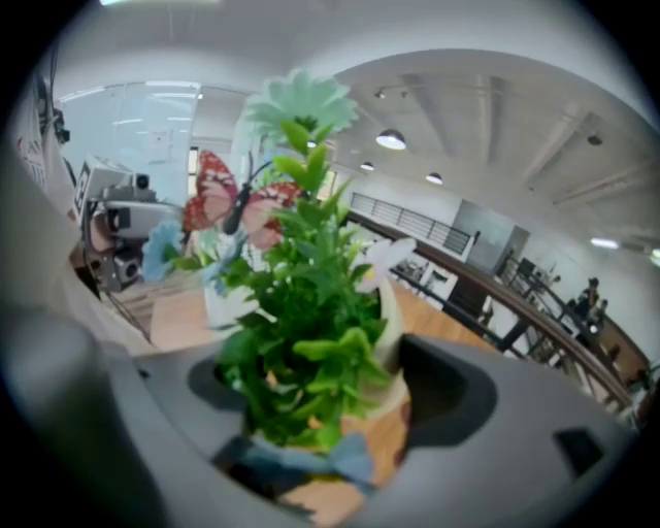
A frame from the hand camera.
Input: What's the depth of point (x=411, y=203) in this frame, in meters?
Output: 6.37
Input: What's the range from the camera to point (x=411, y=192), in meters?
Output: 6.27
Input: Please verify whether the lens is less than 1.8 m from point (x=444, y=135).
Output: no
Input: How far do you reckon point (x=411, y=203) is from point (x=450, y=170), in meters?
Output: 2.15
